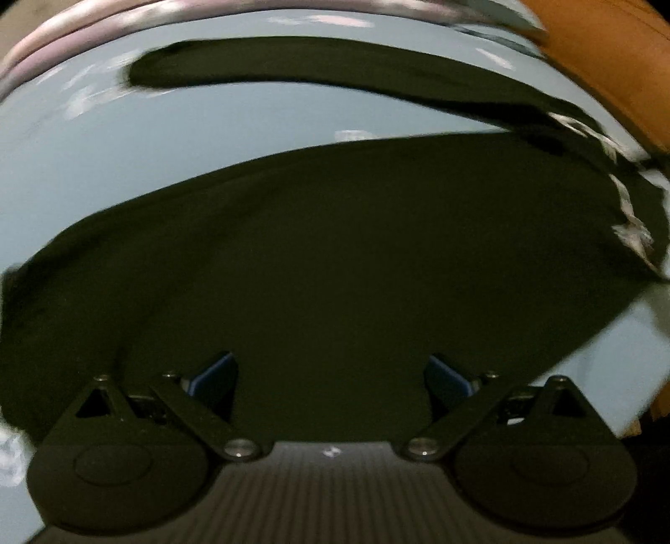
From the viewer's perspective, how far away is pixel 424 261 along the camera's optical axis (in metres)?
0.194

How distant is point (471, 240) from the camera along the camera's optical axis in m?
0.203

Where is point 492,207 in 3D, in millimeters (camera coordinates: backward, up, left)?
(-224, 62, -131)

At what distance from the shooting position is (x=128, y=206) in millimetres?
189

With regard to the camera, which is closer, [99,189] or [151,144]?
[99,189]

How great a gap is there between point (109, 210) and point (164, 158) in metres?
0.069

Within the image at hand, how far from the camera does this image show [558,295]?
18.9cm

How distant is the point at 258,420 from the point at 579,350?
0.708ft

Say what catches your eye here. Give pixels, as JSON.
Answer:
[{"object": "orange-brown board", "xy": [606, 62]}]

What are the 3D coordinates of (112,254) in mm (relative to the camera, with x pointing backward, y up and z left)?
(-173, 20, 147)

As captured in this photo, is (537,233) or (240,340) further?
(537,233)

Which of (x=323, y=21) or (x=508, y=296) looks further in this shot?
(x=323, y=21)

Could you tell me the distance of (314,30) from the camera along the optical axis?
1.566ft

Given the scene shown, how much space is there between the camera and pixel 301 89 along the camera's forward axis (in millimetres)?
305

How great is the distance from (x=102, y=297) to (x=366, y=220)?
0.592 ft

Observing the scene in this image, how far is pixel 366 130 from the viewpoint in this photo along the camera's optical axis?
0.869 feet

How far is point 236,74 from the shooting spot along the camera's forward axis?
312mm

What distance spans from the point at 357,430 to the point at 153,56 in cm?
55.6
